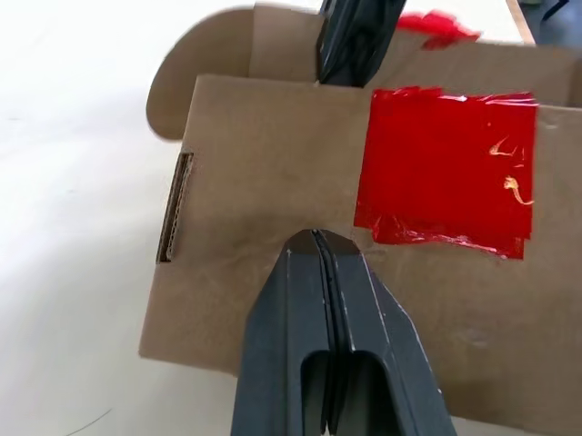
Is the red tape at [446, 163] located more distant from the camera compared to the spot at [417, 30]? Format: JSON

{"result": false}

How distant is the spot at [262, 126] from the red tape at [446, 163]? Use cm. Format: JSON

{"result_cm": 5.5}

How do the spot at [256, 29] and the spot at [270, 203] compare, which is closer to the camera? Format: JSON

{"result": "spot at [270, 203]"}

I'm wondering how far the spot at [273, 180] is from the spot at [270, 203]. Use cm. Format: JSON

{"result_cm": 0.7}

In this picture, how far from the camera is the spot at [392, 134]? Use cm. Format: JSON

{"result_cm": 10.7}

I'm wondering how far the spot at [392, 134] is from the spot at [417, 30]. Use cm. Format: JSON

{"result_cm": 4.5}

